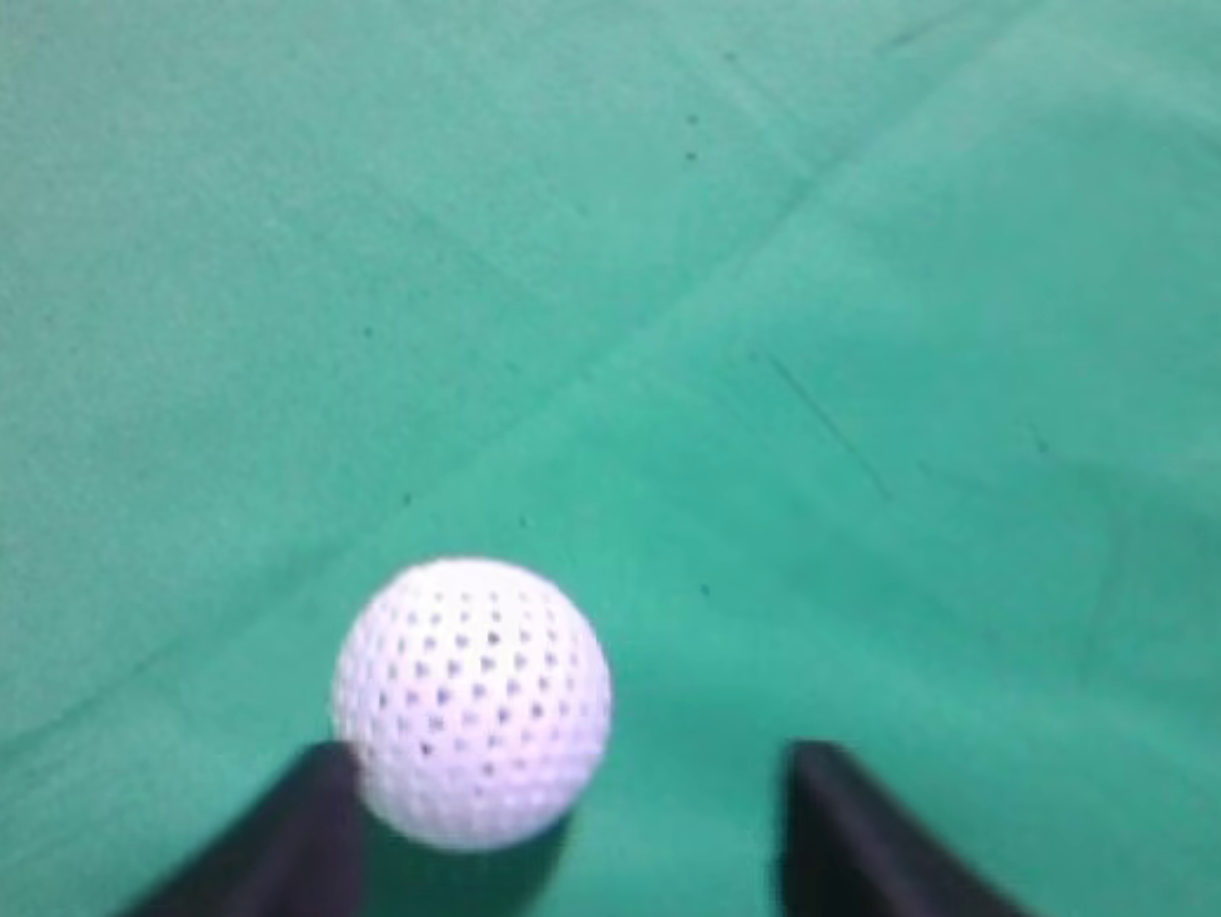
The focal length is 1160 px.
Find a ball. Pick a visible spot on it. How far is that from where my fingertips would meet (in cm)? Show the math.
Where the fingertips would meet: pixel (581, 830), depth ≈ 12.0 cm
Ball: pixel (472, 703), depth ≈ 15.4 cm
Forward = object depth - fingertip depth = 15.4 - 12.0 = 3.4 cm
Right of the fingertips ≈ -1.4 cm
Down from the fingertips ≈ -0.8 cm
Distance = sqrt(forward^2 + right^2 + down^2) = sqrt(3.4^2 + (-1.4)^2 + (-0.8)^2) = 3.8 cm
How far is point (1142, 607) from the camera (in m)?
0.20
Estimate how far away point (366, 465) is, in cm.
19.8
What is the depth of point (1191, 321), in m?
0.20
